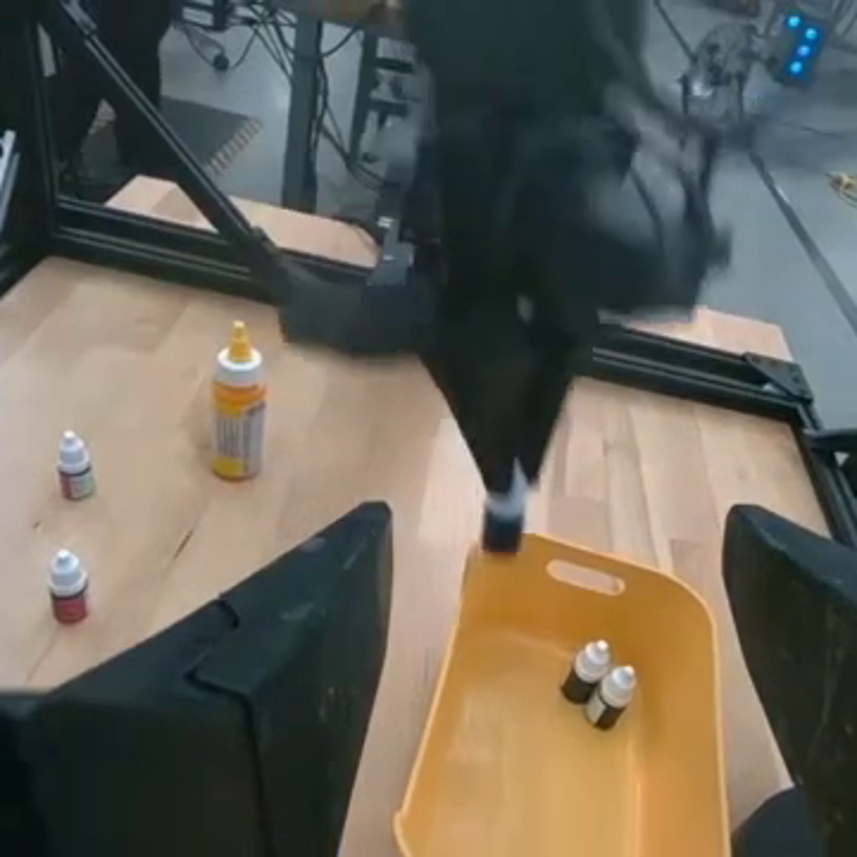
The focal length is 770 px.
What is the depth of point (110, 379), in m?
0.591
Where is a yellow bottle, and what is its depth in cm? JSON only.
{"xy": [236, 367], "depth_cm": 48.7}
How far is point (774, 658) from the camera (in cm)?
9.0
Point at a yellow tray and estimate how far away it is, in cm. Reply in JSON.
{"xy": [534, 784], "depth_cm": 41.6}
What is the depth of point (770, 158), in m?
4.429
